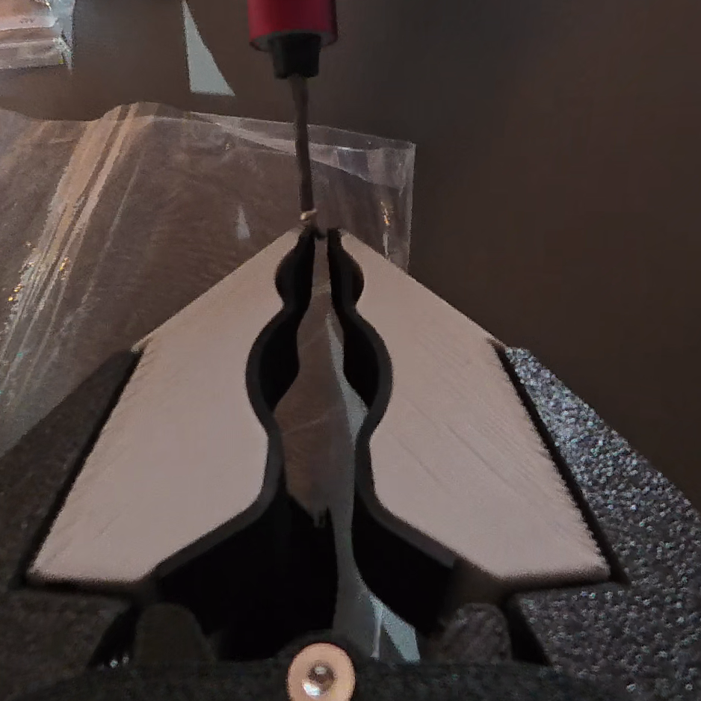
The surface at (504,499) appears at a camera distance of 0.075 meters.
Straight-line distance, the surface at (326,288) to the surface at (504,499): 0.123 meters.
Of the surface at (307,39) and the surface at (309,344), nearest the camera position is the surface at (307,39).
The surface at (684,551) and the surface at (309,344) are 0.127 meters apart.
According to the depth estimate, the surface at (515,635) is 0.064 meters from the camera.
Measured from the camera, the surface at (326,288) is 0.189 meters away.
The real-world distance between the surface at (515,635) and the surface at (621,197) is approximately 0.159 meters.
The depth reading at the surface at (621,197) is 0.186 meters.
